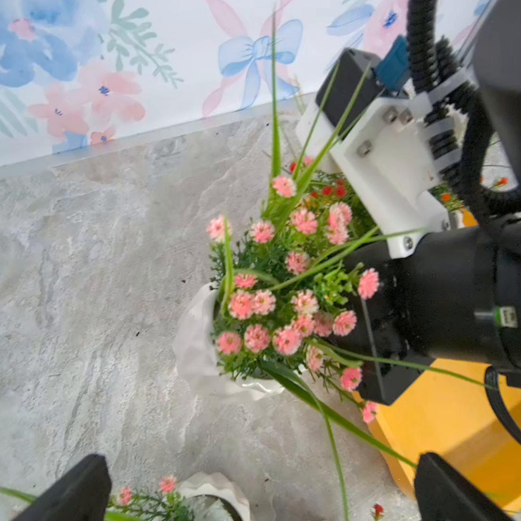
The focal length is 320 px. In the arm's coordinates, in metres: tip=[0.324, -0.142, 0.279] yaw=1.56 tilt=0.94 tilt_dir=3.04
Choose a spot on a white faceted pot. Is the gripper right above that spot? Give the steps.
White faceted pot: pixel (214, 486)
Spot straight below the gripper: (232, 458)
Gap right in the picture ≈ -0.017 m
Gap up in the picture ≈ -0.018 m
Picture right, in the arm's axes = (cos(yaw), sin(yaw)) = (cos(1.56), sin(1.56)) = (0.011, 1.000)
Picture up, in the arm's axes = (-sin(yaw), cos(yaw)) = (-1.000, 0.011)
Move = gap right × picture right + gap up × picture up = -0.017 × (0.011, 1.000) + (-0.018) × (-1.000, 0.011) = (0.018, -0.017) m
New position = tip + move = (0.324, -0.142) + (0.018, -0.017) = (0.342, -0.159) m
Distance to move = √(0.018² + (-0.017)²) = 0.025 m
Lined up (within 0.02 m)? 0.025 ≥ 0.02, so no
